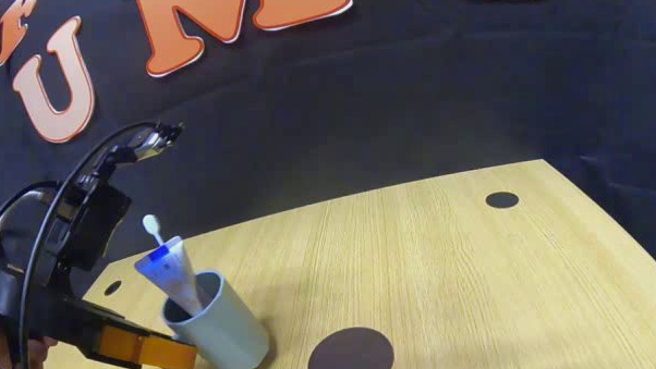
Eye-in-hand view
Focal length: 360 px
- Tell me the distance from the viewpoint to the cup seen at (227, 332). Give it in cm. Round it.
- 29 centimetres.
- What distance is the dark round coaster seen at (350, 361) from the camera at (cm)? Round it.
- 30 centimetres.
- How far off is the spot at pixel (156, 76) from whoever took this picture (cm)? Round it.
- 59 centimetres.
